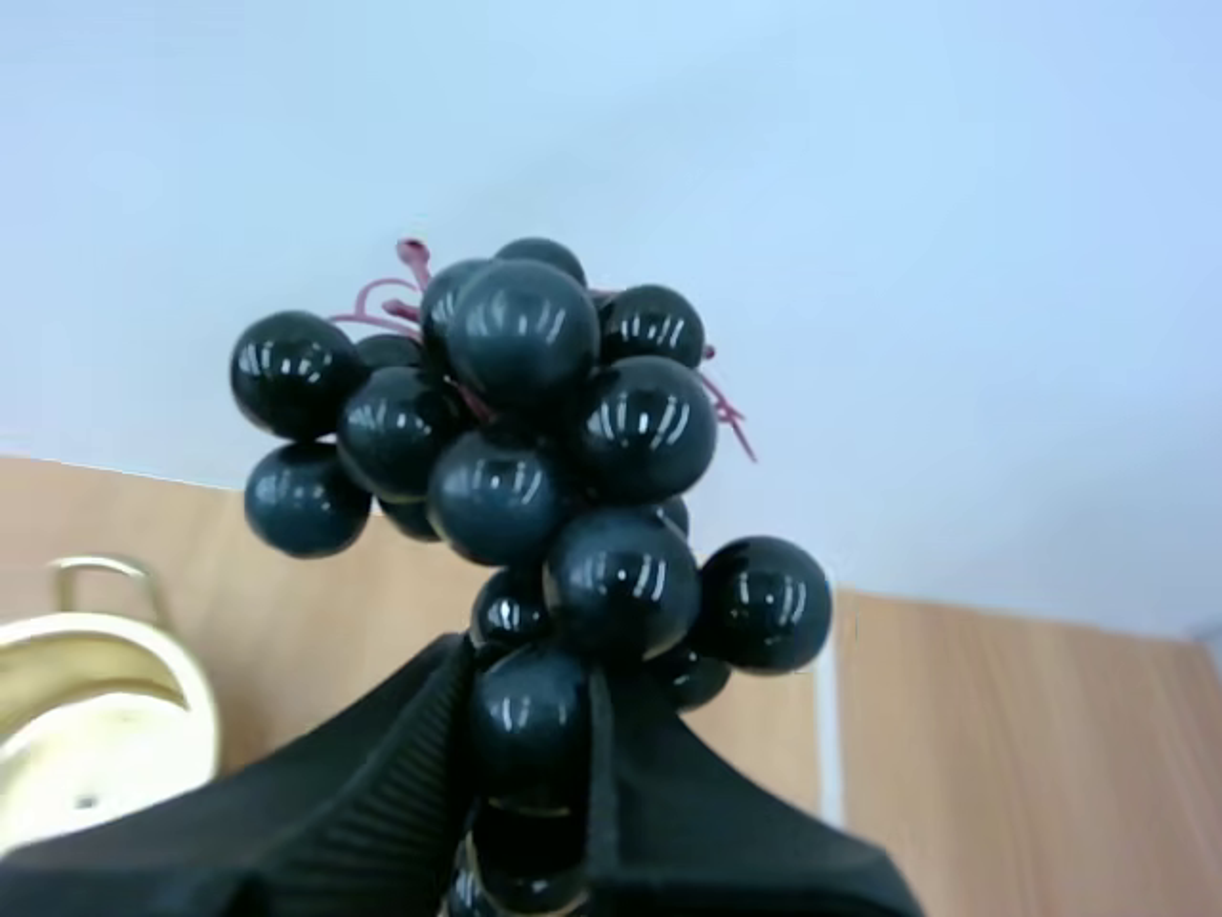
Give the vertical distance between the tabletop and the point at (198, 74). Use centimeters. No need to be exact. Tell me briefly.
Its height is 30 cm.
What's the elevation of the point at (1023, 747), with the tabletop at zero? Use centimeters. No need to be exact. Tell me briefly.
Its height is 0 cm.
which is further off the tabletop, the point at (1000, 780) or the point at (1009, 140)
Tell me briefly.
It's the point at (1009, 140).
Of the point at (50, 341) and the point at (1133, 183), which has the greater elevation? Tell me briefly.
The point at (1133, 183) is higher.
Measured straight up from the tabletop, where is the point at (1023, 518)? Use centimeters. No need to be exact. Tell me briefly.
It's 11 cm up.
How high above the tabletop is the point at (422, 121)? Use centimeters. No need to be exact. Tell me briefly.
It's 30 cm up.
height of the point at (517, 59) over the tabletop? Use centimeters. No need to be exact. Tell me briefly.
It's 32 cm up.
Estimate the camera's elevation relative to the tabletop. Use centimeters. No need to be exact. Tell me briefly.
It's 45 cm up.
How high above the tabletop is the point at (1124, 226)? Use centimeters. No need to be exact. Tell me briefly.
Its height is 30 cm.
